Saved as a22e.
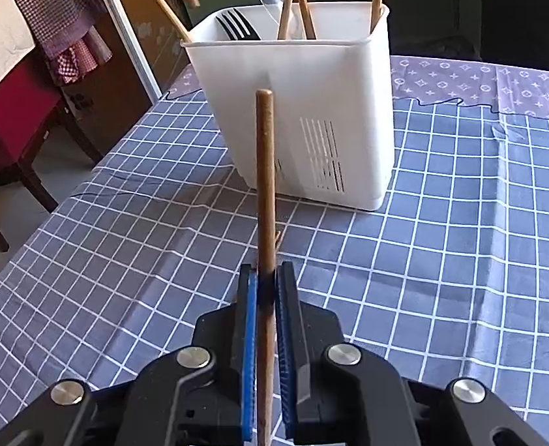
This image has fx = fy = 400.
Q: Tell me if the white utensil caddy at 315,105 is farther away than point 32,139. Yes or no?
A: no
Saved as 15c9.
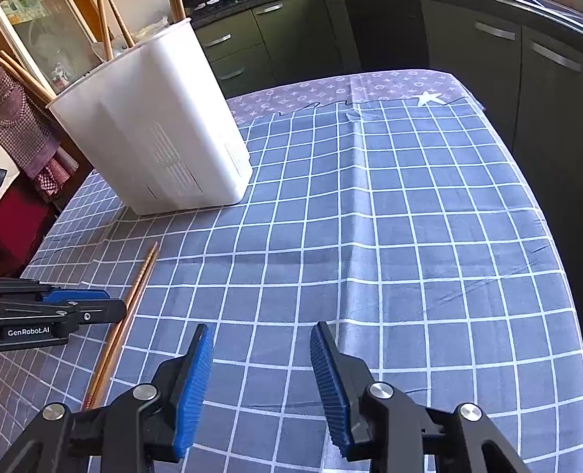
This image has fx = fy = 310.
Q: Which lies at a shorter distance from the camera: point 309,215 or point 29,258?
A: point 309,215
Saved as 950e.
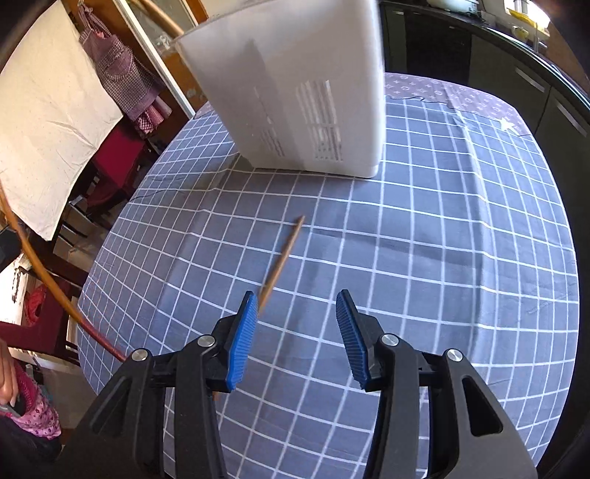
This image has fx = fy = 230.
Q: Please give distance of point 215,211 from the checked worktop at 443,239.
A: approx. 0.206 meters
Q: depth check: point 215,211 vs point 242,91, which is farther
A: point 215,211
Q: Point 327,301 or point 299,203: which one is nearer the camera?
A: point 327,301
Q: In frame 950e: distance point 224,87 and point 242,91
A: approx. 0.016 meters
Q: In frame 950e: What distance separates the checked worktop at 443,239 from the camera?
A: approx. 0.145 meters
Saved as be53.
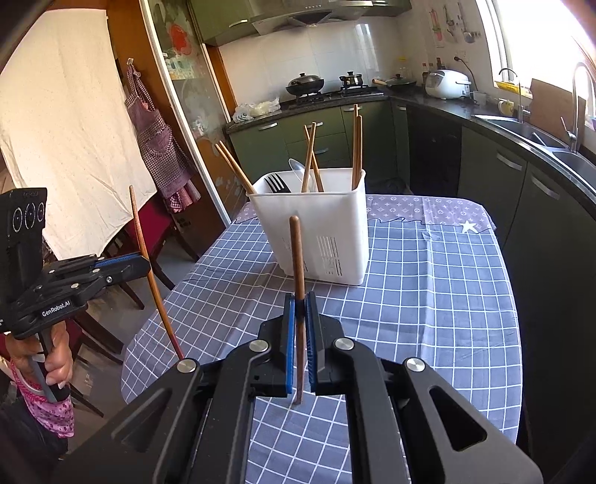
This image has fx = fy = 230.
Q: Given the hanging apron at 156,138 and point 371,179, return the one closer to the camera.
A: the hanging apron at 156,138
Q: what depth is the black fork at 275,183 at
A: approx. 0.321 meters
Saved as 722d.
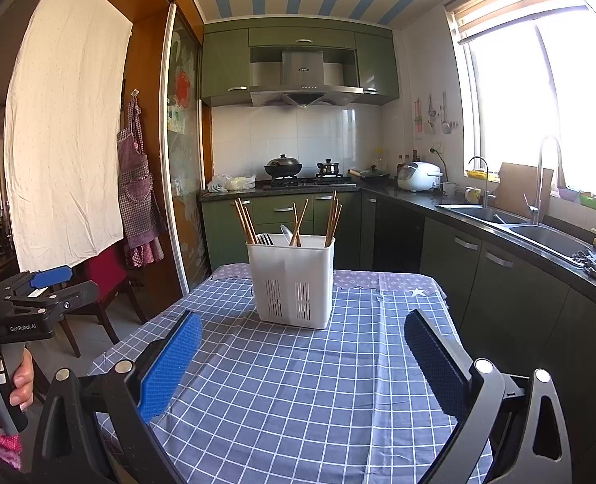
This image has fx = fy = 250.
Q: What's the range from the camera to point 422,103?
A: approx. 1.678 meters
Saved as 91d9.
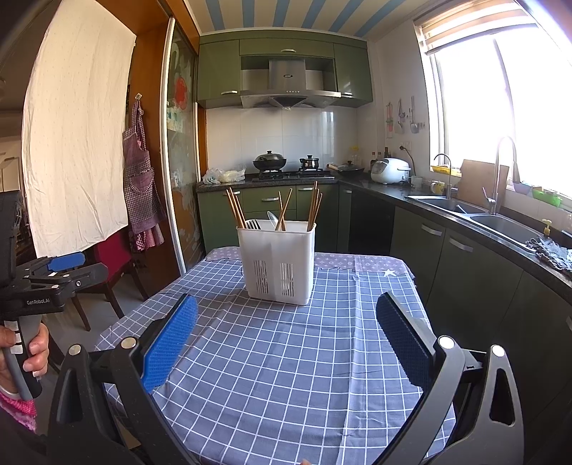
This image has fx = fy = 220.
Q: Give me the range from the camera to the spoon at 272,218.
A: approx. 0.422 meters
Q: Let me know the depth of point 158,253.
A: approx. 1.400 meters
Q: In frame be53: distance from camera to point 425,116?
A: approx. 0.979 meters
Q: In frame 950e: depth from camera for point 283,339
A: approx. 0.147 meters
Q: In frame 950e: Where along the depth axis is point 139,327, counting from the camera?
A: approx. 0.182 meters
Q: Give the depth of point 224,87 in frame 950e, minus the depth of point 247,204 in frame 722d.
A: -1.750 meters
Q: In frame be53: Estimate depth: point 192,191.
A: approx. 1.305 meters
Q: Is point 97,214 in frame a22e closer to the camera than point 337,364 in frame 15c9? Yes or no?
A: no
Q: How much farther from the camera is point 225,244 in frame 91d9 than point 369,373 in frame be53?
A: 1.945 meters
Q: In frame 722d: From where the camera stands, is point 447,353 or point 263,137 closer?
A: point 447,353
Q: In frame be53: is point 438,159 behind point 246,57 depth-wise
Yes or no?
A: no
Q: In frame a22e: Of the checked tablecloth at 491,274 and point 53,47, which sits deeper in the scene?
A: point 53,47
